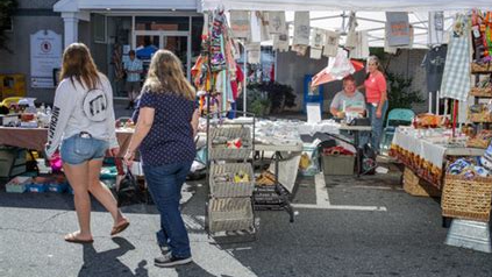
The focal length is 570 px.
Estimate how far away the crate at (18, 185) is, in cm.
701.2
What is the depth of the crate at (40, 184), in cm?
702.3
